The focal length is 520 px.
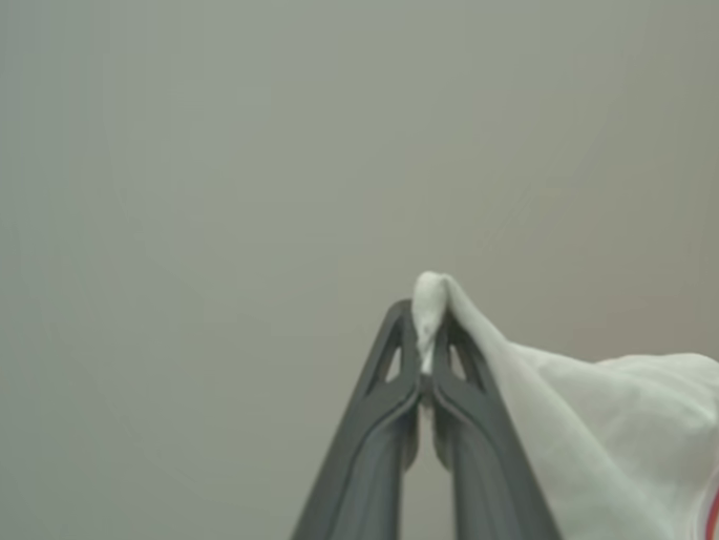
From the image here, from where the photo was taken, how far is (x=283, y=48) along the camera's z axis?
1.076 feet

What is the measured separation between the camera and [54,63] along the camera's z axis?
34.4cm

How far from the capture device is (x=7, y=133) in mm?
348

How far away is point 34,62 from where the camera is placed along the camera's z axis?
34.4cm
